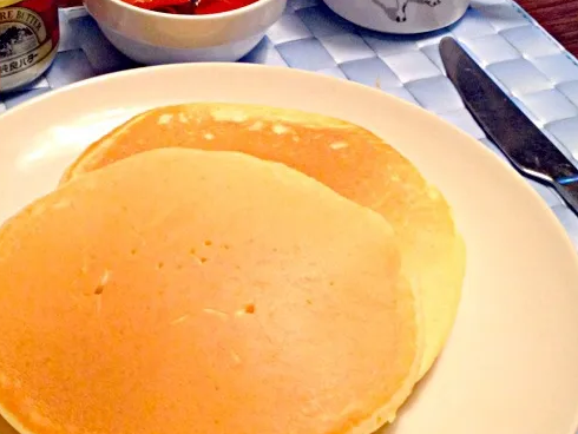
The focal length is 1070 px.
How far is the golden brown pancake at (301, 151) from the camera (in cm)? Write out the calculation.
Endpoints: (96, 140), (448, 335)
True size ≈ 14.9 cm
Apparent size = √((448 − 96)² + (335 − 140)²) = 402 px
Distance from the camera = focal length × true size / apparent size = 1070 × 14.9 / 402 = 39.7 cm
